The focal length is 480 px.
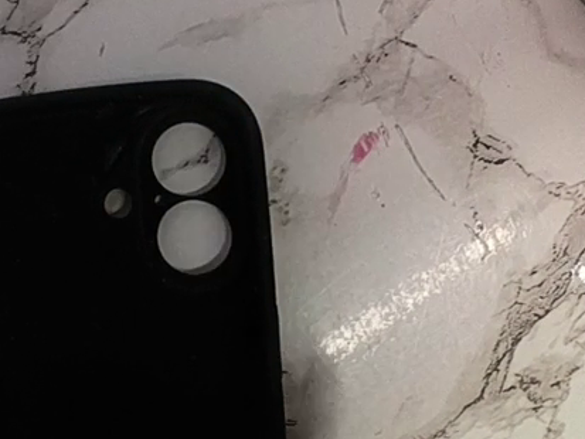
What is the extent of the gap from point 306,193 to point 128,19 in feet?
0.20

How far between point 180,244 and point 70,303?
0.095ft

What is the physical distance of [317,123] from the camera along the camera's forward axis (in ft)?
0.36

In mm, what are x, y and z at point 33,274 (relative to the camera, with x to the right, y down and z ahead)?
(-59, 12, 97)

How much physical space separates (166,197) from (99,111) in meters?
0.03

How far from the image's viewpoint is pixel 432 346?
4.69 inches

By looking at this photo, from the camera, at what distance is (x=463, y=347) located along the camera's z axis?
12.1cm

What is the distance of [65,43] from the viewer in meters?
0.10

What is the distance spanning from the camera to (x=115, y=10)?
0.10 metres

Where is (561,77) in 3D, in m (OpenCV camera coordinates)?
(0.081, -0.043, 0.124)

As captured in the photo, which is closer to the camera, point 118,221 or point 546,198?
point 118,221

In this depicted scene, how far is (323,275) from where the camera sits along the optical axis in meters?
0.11

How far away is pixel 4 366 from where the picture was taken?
95mm

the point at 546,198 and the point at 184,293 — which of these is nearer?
the point at 184,293

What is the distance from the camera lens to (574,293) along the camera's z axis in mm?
128

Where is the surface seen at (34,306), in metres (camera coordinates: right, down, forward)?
(-0.059, 0.020, 0.097)

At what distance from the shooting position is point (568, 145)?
0.12m

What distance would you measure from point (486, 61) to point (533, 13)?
0.03m

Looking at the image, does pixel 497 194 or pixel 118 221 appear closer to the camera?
pixel 118 221

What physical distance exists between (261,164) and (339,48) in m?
0.04

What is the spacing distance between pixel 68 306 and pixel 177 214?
0.108 feet
